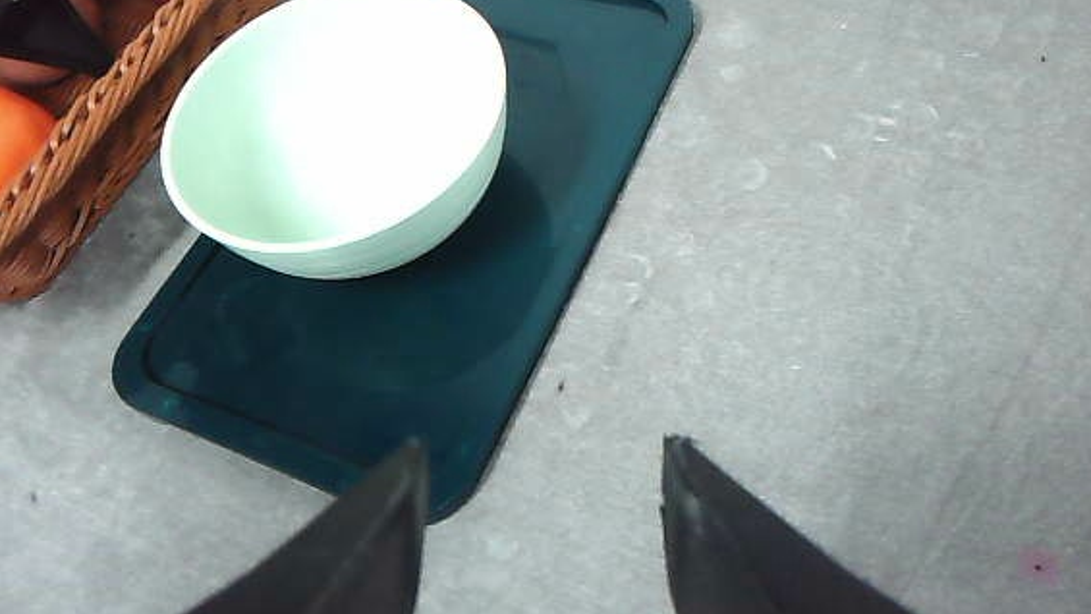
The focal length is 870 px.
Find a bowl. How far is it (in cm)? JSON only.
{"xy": [333, 138], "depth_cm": 37.0}
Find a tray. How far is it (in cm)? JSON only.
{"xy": [311, 377], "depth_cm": 33.5}
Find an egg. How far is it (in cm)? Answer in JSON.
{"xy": [27, 74], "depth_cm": 42.2}
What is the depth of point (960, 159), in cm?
33.8
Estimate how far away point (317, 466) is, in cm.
31.1
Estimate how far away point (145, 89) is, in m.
0.387
